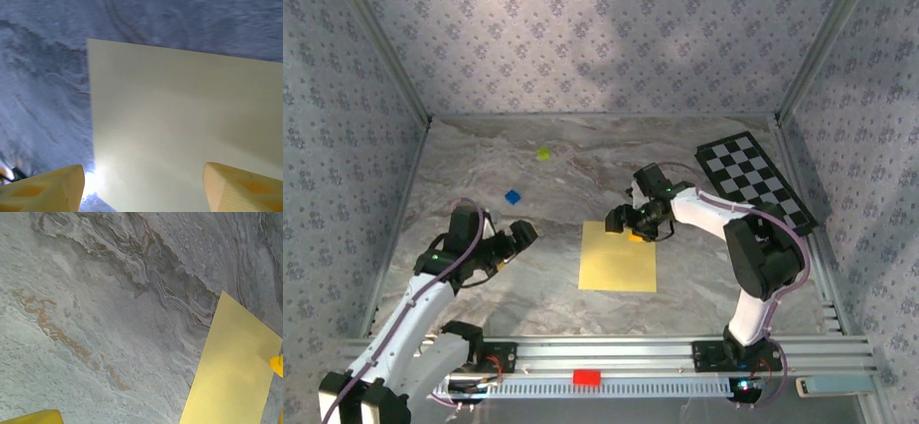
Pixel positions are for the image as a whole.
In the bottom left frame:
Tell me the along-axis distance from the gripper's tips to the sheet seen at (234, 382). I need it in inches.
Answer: 7.6 in
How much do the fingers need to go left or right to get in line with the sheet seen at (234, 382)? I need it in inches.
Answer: 3.9 in to the right
